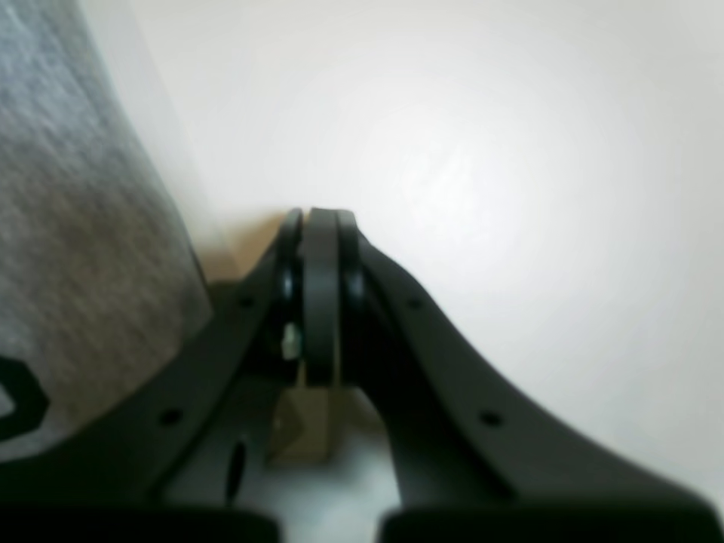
Operator: Tell which is farther away: pixel (261, 319) or pixel (100, 348).
Robot: pixel (100, 348)
Operator: How far from the camera would you say pixel (246, 98) is? Report lengths in metres.
Robot: 0.106
Operator: Find which of pixel (266, 226) and pixel (410, 277) lies farther from the camera.
Robot: pixel (266, 226)
Operator: Checking: how far is pixel (436, 115) from pixel (246, 98)? Report lengths in metres.
Robot: 0.050
Operator: From this vantage point, how far off is pixel (390, 163)? Report lengths in metres.
Robot: 0.111
Operator: Estimate the distance from the camera to pixel (436, 115). Report lengths in metres.
Robot: 0.110
Operator: Measure the straight-line distance from pixel (100, 348) to pixel (261, 319). Report lengths in metres.
Robot: 0.068
